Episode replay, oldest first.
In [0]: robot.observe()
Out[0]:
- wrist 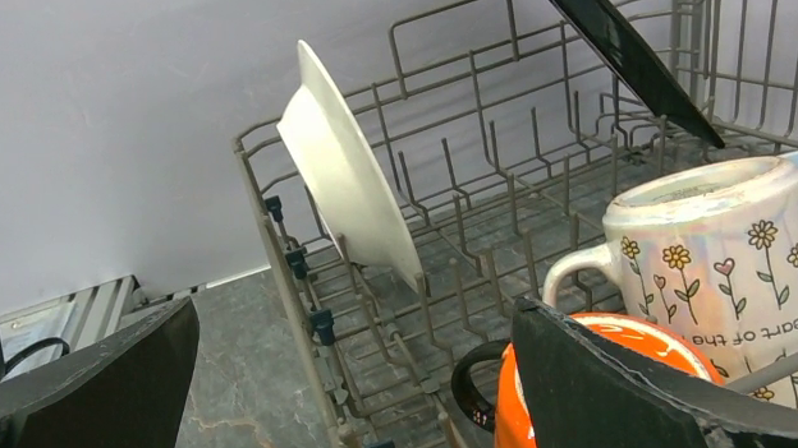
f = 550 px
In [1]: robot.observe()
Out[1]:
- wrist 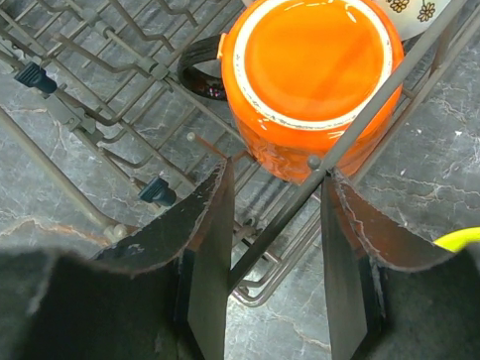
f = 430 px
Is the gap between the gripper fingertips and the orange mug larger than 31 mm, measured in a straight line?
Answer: Yes
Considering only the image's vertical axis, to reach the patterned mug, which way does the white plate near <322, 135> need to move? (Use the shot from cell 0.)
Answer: Down
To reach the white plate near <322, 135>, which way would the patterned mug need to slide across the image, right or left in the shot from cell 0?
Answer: Left
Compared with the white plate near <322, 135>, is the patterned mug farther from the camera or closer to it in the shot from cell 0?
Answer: Closer
